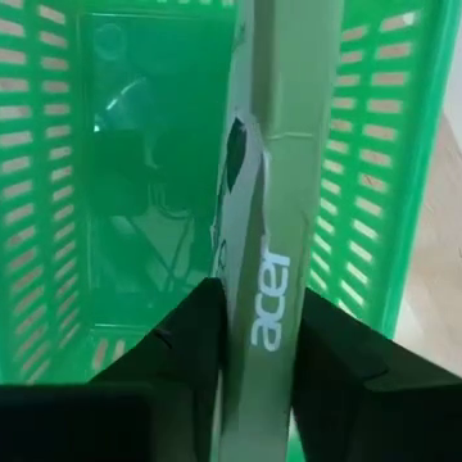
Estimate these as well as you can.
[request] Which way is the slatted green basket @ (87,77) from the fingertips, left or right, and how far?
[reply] 2.2 inches to the left
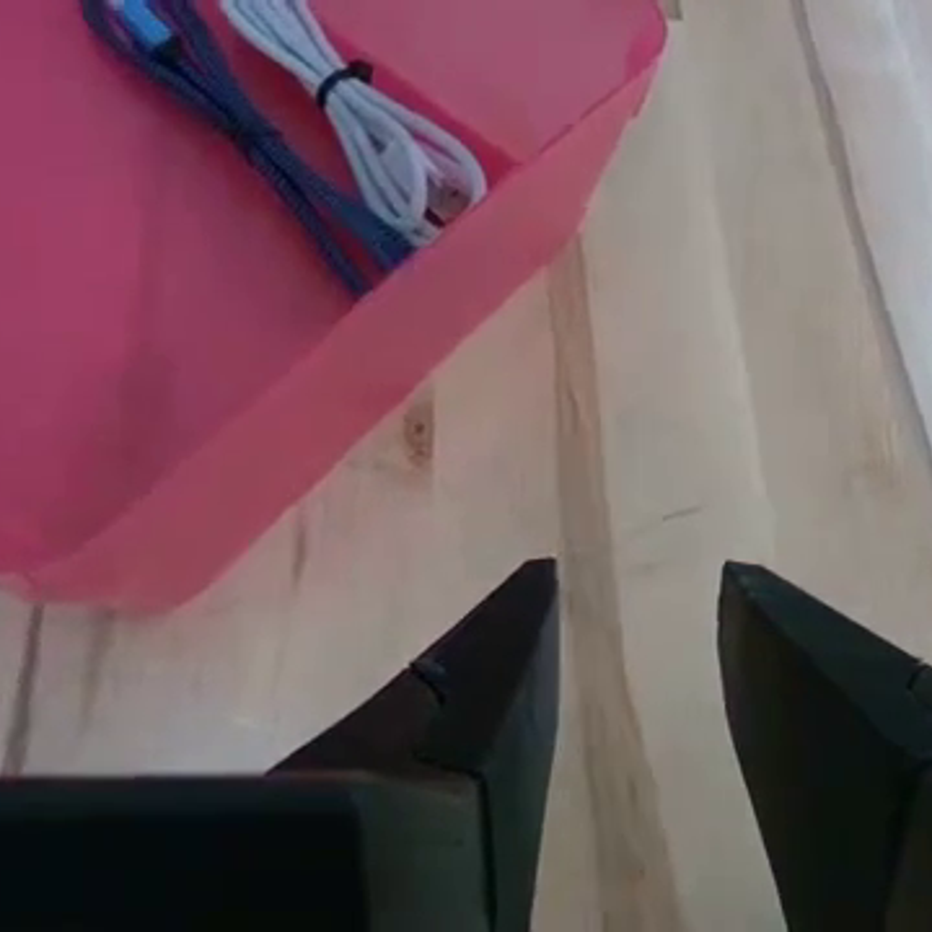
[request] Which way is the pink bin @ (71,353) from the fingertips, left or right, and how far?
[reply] 5.3 inches to the left
